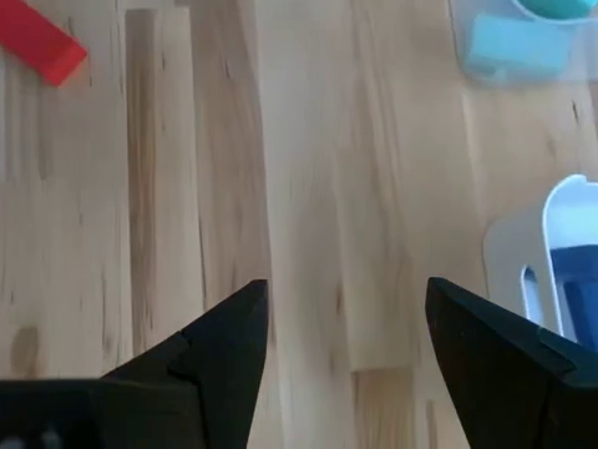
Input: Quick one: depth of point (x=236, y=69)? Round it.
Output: I'd estimate 27 cm.
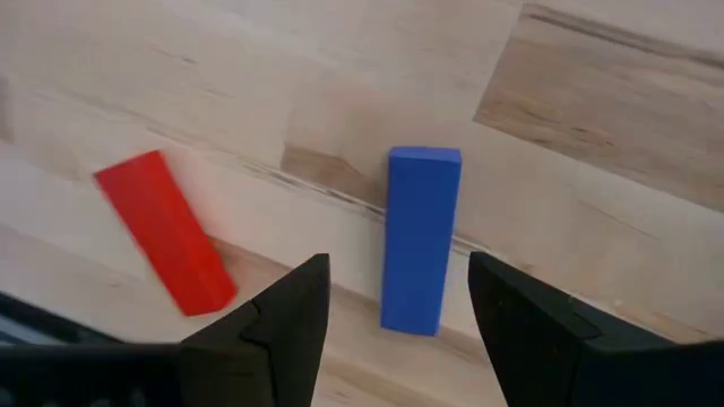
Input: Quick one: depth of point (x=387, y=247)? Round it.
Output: I'd estimate 14 cm.
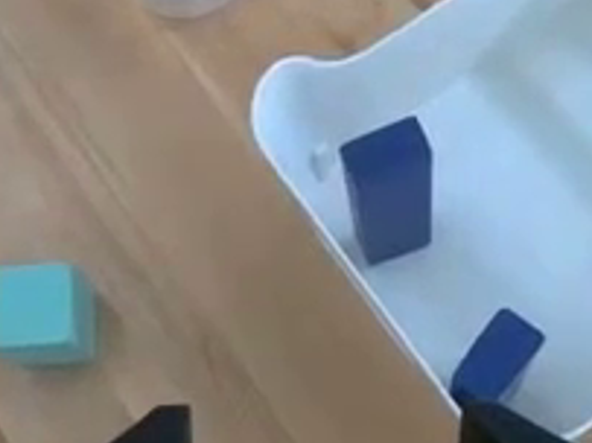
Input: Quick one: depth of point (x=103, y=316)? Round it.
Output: I'd estimate 35 cm.
